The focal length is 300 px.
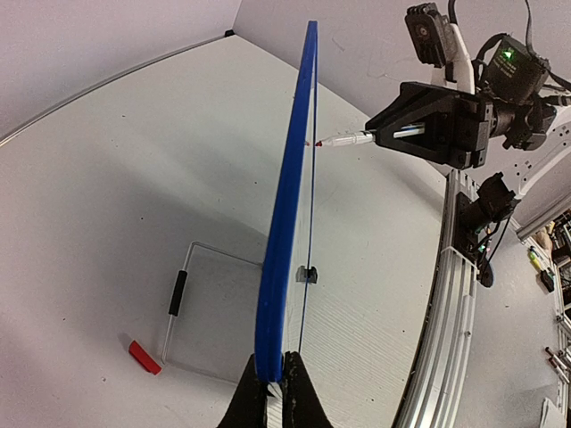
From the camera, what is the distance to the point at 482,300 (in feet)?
1.665

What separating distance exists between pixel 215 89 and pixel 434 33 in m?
0.469

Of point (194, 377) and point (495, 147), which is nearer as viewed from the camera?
point (194, 377)

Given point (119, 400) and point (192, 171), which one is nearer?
point (119, 400)

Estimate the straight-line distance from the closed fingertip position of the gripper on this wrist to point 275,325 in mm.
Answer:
41

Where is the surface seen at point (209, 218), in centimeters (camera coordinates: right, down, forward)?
(-9.3, 1.4, 40.6)

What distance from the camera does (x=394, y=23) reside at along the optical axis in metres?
0.591

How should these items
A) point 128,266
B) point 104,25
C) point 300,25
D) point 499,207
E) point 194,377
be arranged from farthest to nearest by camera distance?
point 300,25
point 499,207
point 104,25
point 128,266
point 194,377

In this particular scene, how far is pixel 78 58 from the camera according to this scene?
42.0cm

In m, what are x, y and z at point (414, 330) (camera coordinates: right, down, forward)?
(0.213, 0.190, 0.416)

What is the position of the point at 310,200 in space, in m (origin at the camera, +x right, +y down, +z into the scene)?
(0.052, -0.014, 0.491)

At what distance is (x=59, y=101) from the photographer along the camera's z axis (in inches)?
17.22

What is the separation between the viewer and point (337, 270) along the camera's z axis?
431mm

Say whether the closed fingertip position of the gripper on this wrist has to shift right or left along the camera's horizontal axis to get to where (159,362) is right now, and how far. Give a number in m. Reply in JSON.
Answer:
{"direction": "left", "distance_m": 0.127}

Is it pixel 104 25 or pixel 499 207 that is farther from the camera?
pixel 499 207

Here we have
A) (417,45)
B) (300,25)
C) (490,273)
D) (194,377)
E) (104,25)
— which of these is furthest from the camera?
(300,25)

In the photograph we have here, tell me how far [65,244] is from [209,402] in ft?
0.822

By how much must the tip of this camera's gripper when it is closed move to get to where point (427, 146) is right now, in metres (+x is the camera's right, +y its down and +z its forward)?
(0.132, -0.107, 0.150)

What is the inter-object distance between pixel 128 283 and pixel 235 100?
411mm

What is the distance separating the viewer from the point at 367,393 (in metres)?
0.335

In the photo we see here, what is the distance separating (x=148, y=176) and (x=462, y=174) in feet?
2.500

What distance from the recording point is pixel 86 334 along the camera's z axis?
0.265m

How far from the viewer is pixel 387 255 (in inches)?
19.05

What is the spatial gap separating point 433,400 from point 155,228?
0.461m

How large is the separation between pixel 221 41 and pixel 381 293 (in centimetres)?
70.9

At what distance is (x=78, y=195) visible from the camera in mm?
350

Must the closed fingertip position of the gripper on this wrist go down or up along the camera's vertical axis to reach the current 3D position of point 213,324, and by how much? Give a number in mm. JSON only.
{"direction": "down", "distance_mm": 81}
